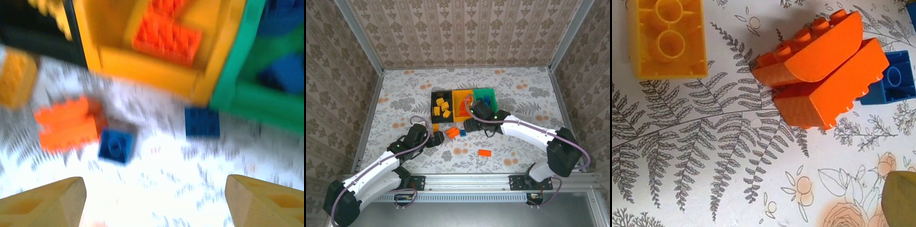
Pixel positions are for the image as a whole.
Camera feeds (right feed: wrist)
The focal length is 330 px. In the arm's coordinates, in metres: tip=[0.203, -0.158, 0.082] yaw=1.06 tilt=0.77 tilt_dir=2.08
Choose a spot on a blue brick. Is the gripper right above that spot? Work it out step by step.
Blue brick: at (892, 77)
Spot straight below the gripper: (656, 165)
Gap right in the image ~ 0.150 m
Gap up in the image ~ 0.047 m
Image right, in the arm's axes = (cos(yaw), sin(yaw)) = (cos(1.06), sin(1.06)) = (0.489, 0.872)
Image up, in the arm's axes = (-sin(yaw), cos(yaw)) = (-0.872, 0.489)
Move = gap right * image right + gap up * image up = 0.150 * (0.489, 0.872) + 0.047 * (-0.872, 0.489) = (0.032, 0.154) m
Goal = tip + move = (0.203, -0.158) + (0.032, 0.154) = (0.235, -0.004) m
Distance to move = sqrt(0.032**2 + 0.154**2) = 0.157 m
Lined up (within 0.02 m)? 0.157 >= 0.02, so no
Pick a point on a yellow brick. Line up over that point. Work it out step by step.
Yellow brick: at (666, 19)
Spot straight below the gripper: (656, 165)
Gap right in the image ~ -0.001 m
Gap up in the image ~ 0.068 m
Image right, in the arm's axes = (cos(yaw), sin(yaw)) = (cos(1.06), sin(1.06)) = (0.489, 0.872)
Image up, in the arm's axes = (-sin(yaw), cos(yaw)) = (-0.872, 0.489)
Move = gap right * image right + gap up * image up = -0.001 * (0.489, 0.872) + 0.068 * (-0.872, 0.489) = (-0.060, 0.032) m
Goal = tip + move = (0.203, -0.158) + (-0.060, 0.032) = (0.143, -0.126) m
Distance to move = sqrt((-0.060)**2 + 0.032**2) = 0.068 m
Lined up before moving (within 0.02 m)? 0.068 >= 0.02, so no
